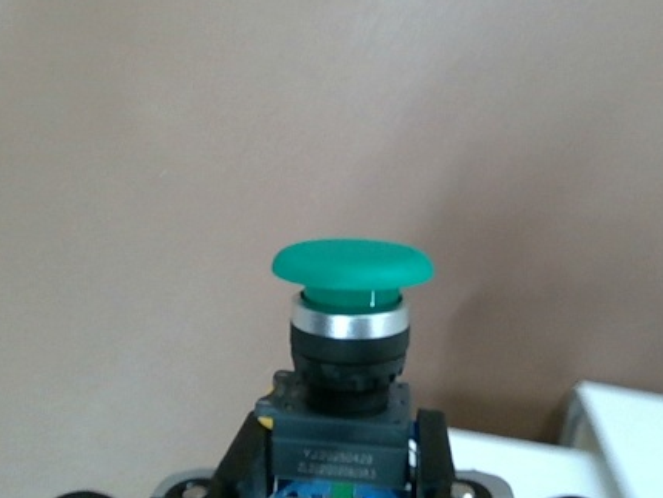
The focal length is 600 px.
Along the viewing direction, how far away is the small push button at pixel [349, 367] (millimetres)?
139 millimetres.

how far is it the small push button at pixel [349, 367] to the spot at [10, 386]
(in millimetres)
460 millimetres.

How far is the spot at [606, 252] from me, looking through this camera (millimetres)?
396 millimetres.

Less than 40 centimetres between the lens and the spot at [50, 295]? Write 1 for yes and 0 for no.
0

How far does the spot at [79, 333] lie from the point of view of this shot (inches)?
19.0 inches.

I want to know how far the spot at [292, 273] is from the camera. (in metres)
0.146 metres.

